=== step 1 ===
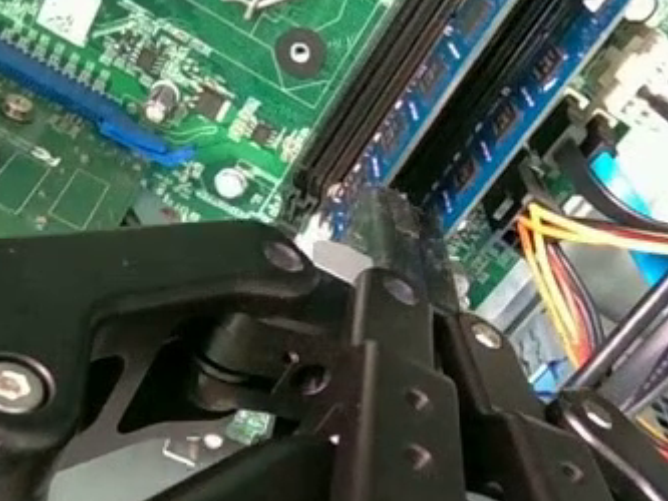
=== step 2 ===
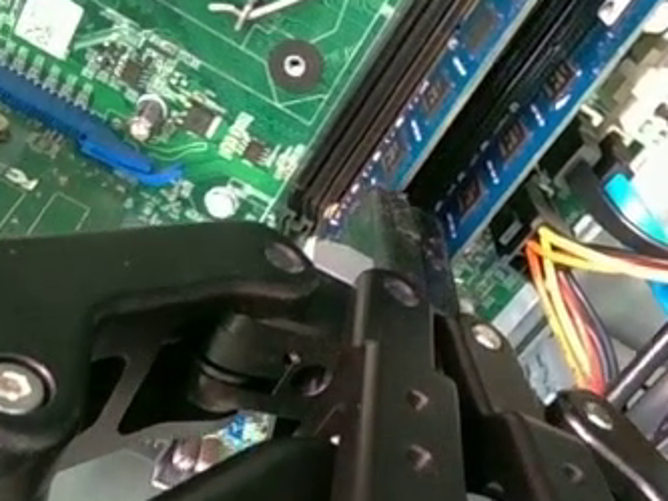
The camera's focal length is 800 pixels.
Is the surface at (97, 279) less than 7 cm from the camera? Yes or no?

No.

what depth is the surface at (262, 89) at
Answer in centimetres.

The surface at (262, 89) lies at roughly 18.4 cm from the camera.

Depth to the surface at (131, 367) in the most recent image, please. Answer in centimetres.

The camera sees the surface at (131, 367) in the most recent image at a depth of 10.3 cm.

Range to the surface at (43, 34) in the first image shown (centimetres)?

The photo places the surface at (43, 34) in the first image shown at a depth of 19.2 cm.

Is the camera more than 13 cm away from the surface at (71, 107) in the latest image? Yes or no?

Yes.

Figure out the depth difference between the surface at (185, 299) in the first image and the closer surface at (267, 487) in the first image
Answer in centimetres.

The front-to-back separation from the surface at (267, 487) in the first image back to the surface at (185, 299) in the first image is 2.3 cm.

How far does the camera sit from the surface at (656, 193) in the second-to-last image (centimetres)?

The surface at (656, 193) in the second-to-last image has a depth from the camera of 20.8 cm.

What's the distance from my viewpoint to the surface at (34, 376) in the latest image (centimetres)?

The camera is separated from the surface at (34, 376) in the latest image by 7.8 cm.

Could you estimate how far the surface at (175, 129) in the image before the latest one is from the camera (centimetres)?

The distance from the camera to the surface at (175, 129) in the image before the latest one is 20.3 cm.

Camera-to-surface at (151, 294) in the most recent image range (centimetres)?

In camera coordinates, the surface at (151, 294) in the most recent image has a depth of 9.9 cm.

